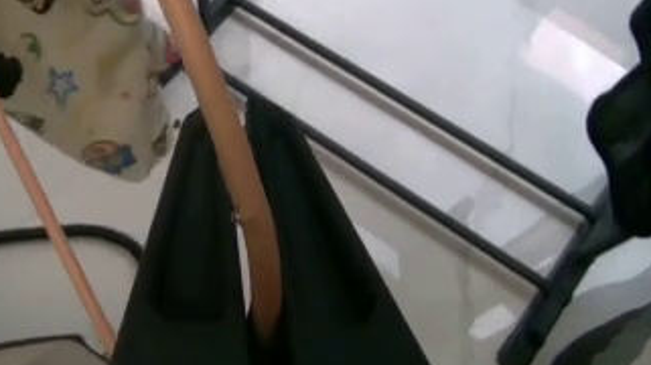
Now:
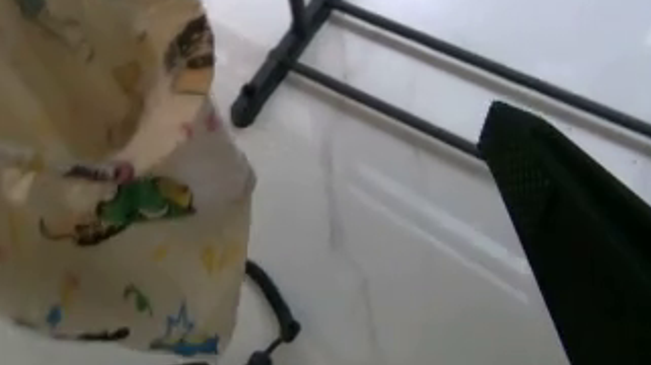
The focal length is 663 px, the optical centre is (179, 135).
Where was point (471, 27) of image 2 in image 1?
[359, 40]
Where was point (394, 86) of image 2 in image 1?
[284, 86]
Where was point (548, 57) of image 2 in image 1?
[420, 77]
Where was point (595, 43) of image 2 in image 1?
[461, 69]
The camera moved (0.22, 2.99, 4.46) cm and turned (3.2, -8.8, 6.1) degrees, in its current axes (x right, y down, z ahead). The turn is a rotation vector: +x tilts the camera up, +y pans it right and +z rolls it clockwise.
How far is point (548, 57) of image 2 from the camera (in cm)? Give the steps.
Match in image 1: (420, 77)
Lens distortion: small
Corrected for the turn = (420, 77) rotated by (-3.2, 8.8, -6.1) degrees = (535, 79)
Shift in y = 79 - 57 = 22 px
Pixels from centre = 79 - 135 = -56 px
Depth = (focal length × move down - pixels from centre × move ahead) / shift = (663 × 2.99 - (-56) × 4.46) / 22 = (1982.37 - (-249.76)) / 22 = 2232.13 / 22 = 101.5 cm
